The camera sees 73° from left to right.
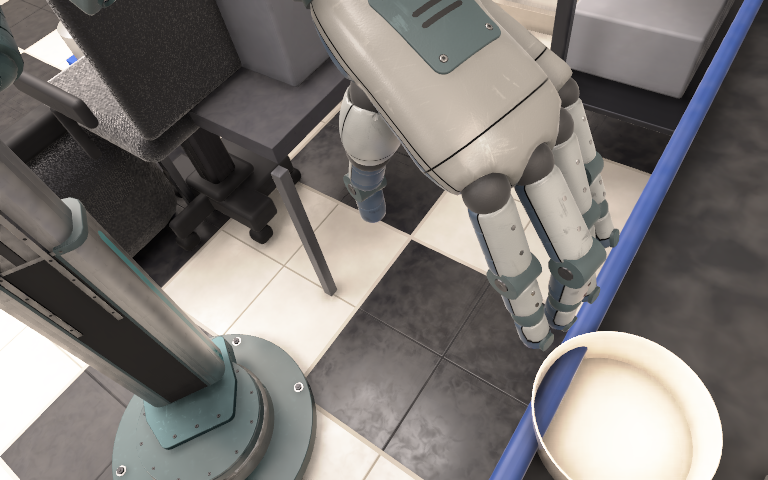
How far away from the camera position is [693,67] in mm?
1284

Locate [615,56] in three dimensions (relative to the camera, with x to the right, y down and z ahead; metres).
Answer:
(0.615, -0.487, 1.378)

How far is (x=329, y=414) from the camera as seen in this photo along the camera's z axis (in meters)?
1.393

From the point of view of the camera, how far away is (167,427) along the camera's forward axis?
49.95 inches

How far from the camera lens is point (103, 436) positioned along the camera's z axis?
56.69 inches

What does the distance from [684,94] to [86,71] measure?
1.617 meters

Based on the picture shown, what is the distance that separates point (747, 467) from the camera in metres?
0.484

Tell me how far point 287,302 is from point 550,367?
1.184 meters

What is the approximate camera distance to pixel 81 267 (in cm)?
86.7

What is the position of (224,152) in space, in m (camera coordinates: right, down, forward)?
(-0.517, -0.284, 1.682)

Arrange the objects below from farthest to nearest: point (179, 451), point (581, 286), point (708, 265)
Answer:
point (179, 451)
point (708, 265)
point (581, 286)

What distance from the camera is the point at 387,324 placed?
59.97 inches

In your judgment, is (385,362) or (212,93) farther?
(385,362)

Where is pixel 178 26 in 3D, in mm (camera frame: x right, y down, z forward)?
(-445, -462, 1122)

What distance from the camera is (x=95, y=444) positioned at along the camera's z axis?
4.691ft

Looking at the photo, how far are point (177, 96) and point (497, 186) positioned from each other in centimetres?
118.0

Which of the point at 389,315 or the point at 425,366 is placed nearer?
the point at 425,366

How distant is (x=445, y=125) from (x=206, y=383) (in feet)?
4.213

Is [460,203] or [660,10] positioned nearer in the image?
[660,10]

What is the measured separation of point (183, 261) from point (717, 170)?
156.0cm

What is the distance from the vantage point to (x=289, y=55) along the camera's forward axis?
1180 mm

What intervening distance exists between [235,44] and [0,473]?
1318mm

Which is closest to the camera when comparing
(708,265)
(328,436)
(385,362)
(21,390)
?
(708,265)
